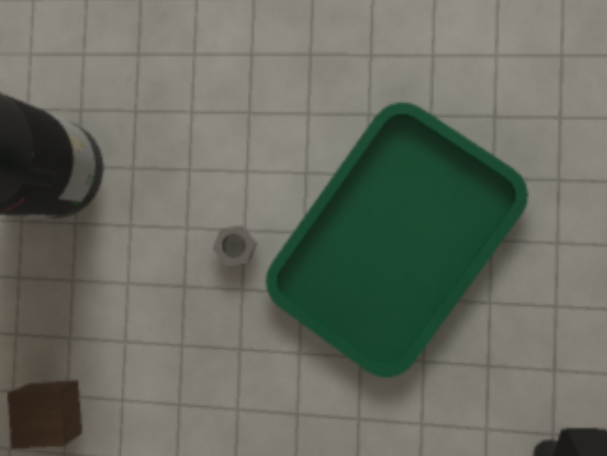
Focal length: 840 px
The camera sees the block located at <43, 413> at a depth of 411mm.
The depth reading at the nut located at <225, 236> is 425mm.
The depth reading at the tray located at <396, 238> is 426mm.
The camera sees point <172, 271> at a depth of 436mm.
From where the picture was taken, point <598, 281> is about 423mm away.
